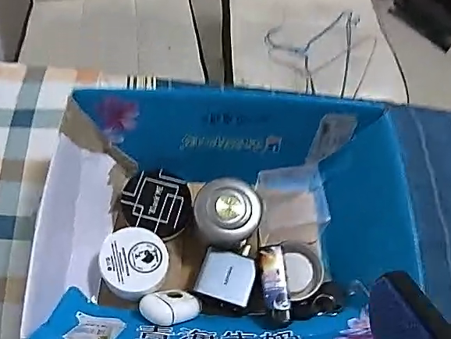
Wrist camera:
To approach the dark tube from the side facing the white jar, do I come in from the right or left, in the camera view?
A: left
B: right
A
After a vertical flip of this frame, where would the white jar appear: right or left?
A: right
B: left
B
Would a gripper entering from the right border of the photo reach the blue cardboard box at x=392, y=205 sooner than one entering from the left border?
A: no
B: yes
B
